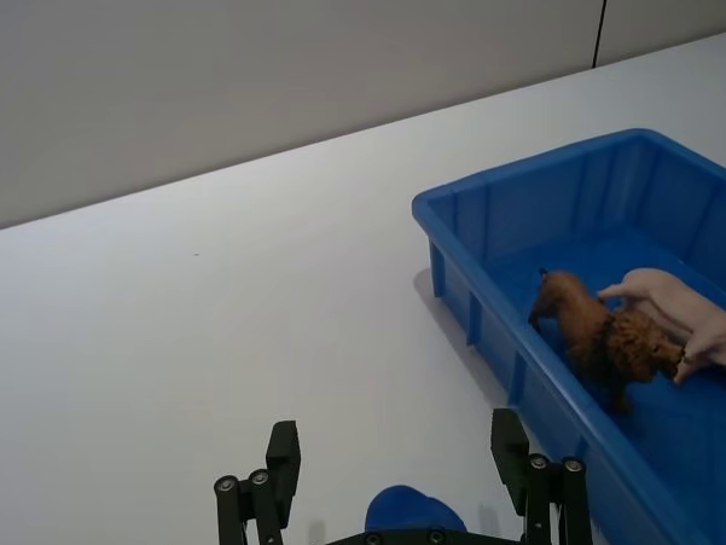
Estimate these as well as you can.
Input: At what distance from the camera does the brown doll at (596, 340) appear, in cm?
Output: Approximately 21.5 cm.
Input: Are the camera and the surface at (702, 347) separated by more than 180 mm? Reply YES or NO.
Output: YES.
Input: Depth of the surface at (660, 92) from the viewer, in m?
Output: Approximately 0.503 m.
